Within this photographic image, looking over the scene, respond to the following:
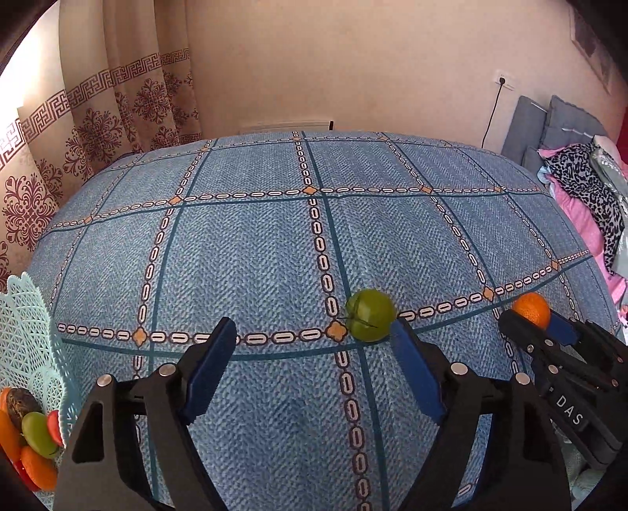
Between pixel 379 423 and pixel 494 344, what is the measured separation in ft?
0.332

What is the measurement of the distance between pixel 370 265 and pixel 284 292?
2.42 inches

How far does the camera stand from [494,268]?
167 mm

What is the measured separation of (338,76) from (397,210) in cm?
91.8

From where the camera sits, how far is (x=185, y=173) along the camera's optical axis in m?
0.230

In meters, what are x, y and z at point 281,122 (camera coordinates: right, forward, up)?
(-0.129, 0.936, 0.595)

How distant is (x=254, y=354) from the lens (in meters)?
0.126

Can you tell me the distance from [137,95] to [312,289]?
0.698 metres

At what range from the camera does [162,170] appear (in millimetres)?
240

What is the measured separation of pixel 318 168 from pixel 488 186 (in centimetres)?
22.6

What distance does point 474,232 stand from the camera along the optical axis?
0.631 ft

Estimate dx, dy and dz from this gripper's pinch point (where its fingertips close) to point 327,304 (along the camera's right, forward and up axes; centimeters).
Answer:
(1.0, 1.7, 0.6)

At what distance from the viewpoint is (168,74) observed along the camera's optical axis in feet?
1.903

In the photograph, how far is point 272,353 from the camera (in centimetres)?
12.8

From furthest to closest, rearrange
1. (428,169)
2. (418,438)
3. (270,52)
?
(270,52)
(428,169)
(418,438)

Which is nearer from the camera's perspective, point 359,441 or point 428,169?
point 359,441

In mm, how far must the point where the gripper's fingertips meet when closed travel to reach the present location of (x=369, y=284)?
49

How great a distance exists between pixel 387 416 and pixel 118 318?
18.3cm

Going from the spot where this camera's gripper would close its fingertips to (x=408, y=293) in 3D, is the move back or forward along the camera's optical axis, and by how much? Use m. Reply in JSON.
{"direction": "forward", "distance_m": 0.022}

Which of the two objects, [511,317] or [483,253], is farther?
[483,253]

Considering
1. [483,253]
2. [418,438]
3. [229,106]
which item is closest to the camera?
[418,438]

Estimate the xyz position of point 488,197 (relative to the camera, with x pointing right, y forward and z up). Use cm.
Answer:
(21.7, 23.1, 7.4)

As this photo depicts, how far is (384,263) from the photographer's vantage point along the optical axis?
16.5cm

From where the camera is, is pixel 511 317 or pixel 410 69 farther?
pixel 410 69

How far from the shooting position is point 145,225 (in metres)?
0.176

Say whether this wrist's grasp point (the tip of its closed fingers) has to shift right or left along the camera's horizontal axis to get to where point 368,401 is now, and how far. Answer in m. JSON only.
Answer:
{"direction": "right", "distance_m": 0.032}

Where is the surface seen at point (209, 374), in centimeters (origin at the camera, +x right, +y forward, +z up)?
(-3.8, 7.8, -4.4)
